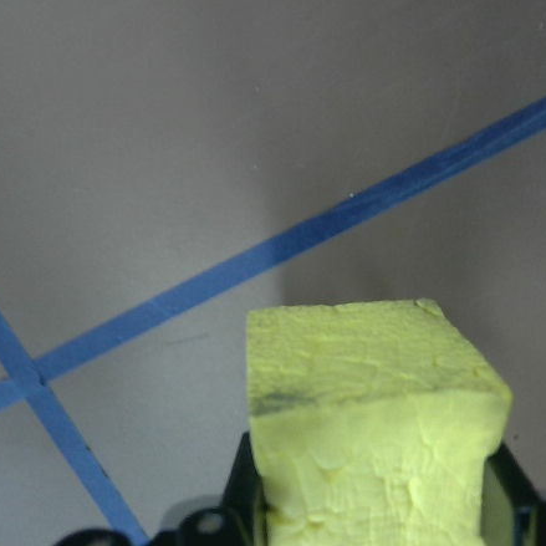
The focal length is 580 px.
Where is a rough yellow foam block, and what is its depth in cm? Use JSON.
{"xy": [378, 409], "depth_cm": 12.8}
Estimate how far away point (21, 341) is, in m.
0.20
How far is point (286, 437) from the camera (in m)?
0.13
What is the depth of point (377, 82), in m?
0.19
